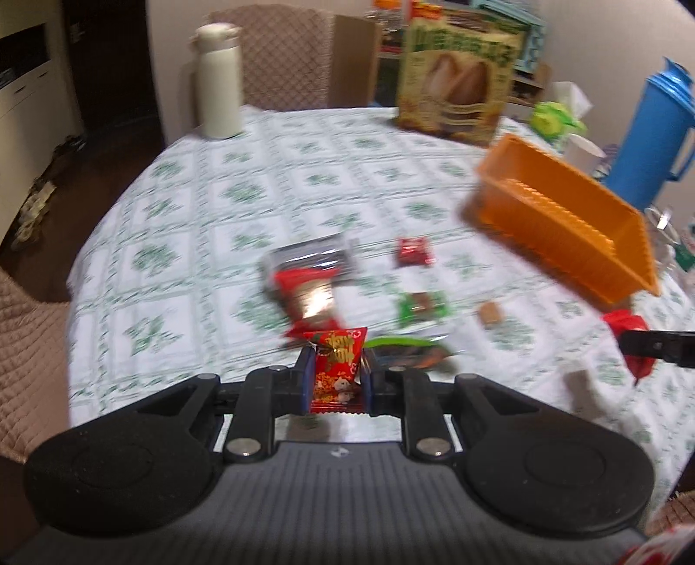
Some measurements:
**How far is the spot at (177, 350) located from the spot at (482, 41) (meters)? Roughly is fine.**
0.57 m

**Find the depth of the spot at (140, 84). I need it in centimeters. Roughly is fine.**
198 cm

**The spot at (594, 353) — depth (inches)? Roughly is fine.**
10 in

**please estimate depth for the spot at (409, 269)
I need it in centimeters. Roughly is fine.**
31 cm

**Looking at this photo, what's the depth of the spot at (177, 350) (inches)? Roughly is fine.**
9 in

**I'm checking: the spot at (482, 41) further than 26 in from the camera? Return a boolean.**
False

